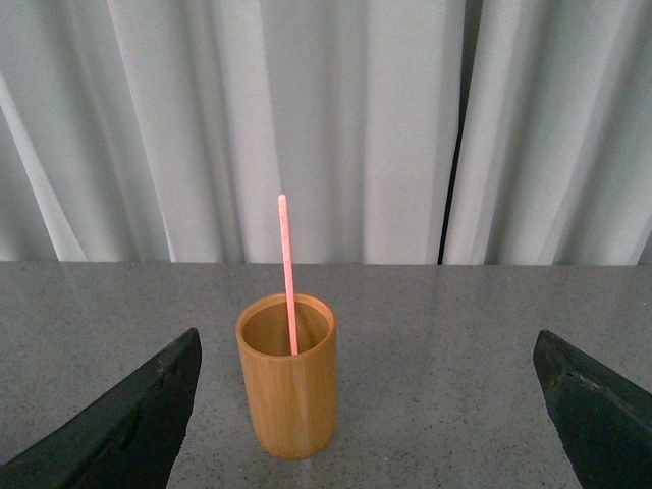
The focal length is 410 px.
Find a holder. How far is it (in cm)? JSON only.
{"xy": [287, 382], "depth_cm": 30.8}
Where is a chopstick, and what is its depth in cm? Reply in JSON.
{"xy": [287, 269], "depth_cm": 34.8}
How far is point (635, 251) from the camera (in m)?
0.624
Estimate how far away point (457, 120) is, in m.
0.550
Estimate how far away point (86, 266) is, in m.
0.656
